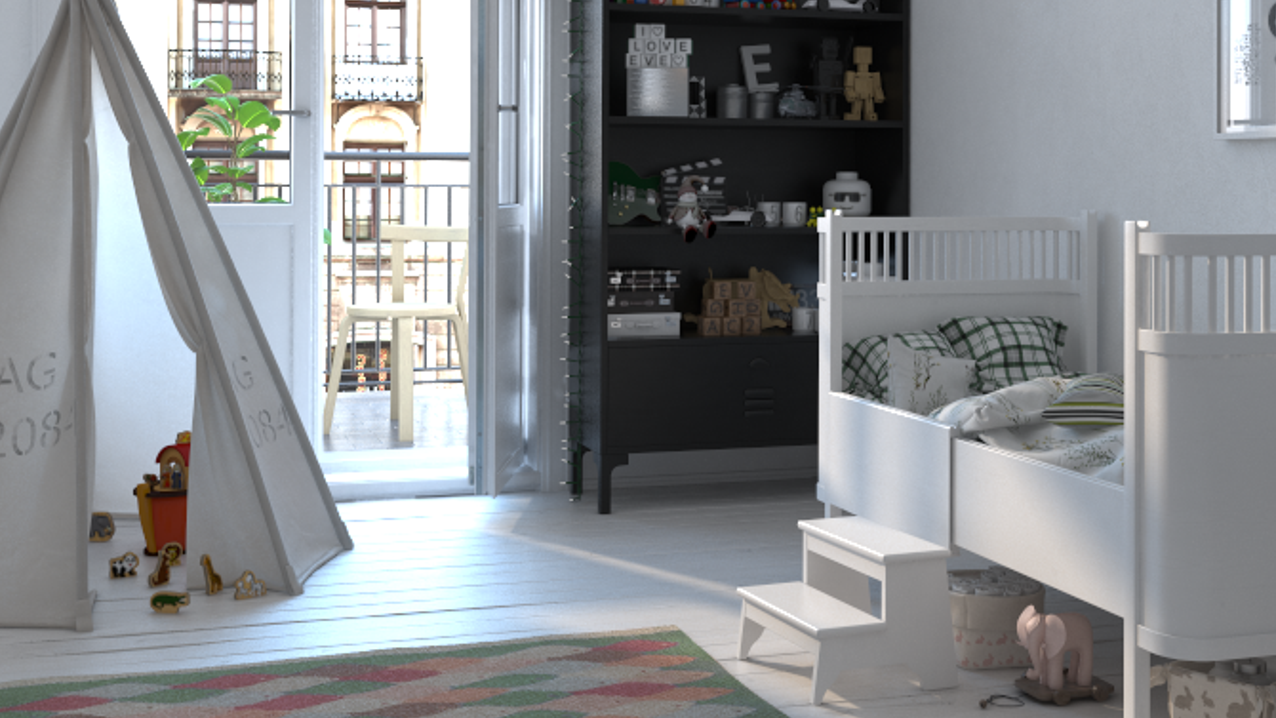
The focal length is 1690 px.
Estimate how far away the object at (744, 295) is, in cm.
491.1
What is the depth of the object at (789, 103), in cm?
487.7
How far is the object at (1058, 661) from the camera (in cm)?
292.3
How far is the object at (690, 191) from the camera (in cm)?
490.2
